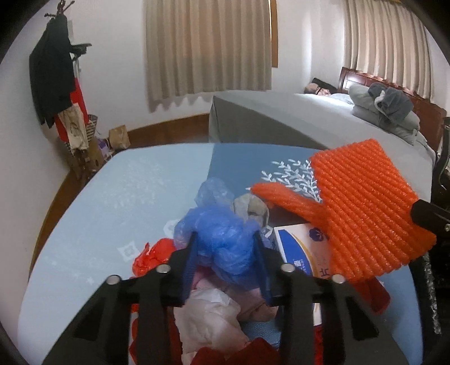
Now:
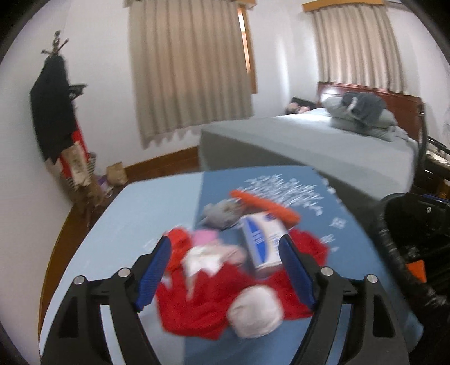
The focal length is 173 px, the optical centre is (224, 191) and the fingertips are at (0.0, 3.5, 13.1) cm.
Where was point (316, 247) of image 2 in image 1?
[374, 296]
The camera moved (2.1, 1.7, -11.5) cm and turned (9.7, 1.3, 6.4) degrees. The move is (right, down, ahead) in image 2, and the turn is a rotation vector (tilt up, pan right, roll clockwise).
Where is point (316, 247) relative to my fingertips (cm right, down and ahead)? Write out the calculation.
Same point in image 1: (374, 296)
Lens distortion: too large to triangulate
Depth ≈ 18.9 cm
Right of the camera ≈ 11.6 cm
Down from the camera ≈ 7.1 cm
Offset = (right, down, depth) - fingertips = (11.6, 7.1, 18.9) - (0.0, 3.5, 13.1) = (11.6, 3.6, 5.8) cm
Between the fingers? no
